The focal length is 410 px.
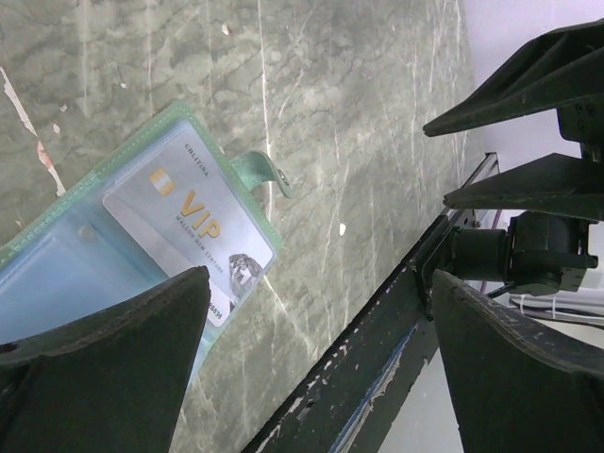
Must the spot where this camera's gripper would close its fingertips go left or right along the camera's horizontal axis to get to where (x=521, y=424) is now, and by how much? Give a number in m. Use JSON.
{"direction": "right", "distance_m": 0.035}

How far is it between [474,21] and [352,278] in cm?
49.6

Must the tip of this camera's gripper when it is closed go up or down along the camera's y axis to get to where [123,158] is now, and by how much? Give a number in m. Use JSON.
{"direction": "up", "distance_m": 0.048}

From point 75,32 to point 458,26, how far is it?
522 mm

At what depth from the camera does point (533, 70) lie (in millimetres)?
186

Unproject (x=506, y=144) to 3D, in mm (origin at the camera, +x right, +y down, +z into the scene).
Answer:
(351, -140, 670)

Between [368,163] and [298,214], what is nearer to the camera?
[298,214]

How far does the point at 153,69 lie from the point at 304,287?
0.161 m

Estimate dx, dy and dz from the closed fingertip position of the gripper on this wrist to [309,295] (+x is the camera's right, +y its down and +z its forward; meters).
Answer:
(-0.001, 0.030, 0.138)

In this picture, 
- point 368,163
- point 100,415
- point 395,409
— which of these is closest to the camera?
point 100,415

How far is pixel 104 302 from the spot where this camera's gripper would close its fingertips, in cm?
9.1

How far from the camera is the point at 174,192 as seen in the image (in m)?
0.194

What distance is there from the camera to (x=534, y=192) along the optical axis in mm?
193

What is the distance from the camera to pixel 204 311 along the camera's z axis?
149 mm

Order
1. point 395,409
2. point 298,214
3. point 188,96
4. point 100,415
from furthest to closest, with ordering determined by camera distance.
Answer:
point 395,409 > point 298,214 > point 188,96 > point 100,415

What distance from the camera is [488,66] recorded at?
0.633 m

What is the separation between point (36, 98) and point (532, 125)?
678 millimetres

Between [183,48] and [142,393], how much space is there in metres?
0.174

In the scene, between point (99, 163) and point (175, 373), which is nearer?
point (175, 373)

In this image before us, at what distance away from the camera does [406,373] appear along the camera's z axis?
15.45 inches

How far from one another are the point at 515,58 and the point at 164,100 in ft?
0.593

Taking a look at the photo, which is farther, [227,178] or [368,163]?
[368,163]

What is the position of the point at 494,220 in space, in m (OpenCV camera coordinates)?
(0.306, -0.010, 0.623)

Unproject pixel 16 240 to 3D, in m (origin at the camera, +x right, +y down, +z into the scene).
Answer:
(-0.104, 0.005, 0.157)

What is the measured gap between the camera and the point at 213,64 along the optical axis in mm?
228

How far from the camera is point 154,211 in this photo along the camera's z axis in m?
0.187

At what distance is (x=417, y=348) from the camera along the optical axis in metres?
0.414
